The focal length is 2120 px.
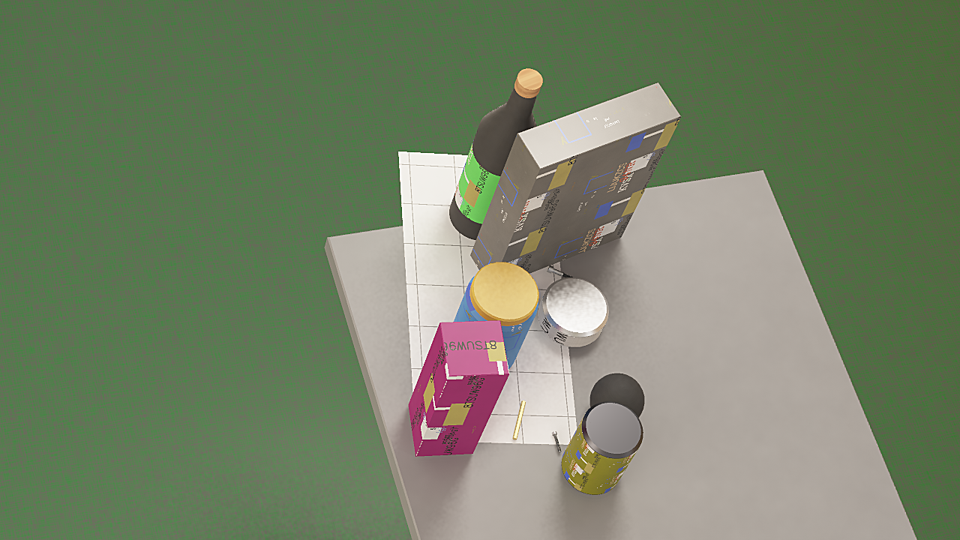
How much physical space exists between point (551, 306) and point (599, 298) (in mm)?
65

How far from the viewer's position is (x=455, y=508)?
249.9 cm

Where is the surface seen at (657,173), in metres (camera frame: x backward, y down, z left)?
(-3.737, -0.170, -0.312)

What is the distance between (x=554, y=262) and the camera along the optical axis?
2697 millimetres

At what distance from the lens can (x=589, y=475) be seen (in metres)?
2.501

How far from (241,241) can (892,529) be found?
1318 mm

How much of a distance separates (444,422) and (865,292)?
4.732 feet

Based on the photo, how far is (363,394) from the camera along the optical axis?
339.7 cm

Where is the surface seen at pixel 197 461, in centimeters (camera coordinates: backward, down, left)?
(-327.9, 29.6, 43.6)

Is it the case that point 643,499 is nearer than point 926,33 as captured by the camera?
Yes

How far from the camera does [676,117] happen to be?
8.224 ft

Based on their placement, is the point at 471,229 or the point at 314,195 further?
the point at 314,195

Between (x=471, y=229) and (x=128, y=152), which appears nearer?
(x=471, y=229)

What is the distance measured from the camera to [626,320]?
2.680 m

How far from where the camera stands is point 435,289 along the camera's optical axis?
2.645 meters

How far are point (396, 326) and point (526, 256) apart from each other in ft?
0.601

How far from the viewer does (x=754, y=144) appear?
3.814 metres
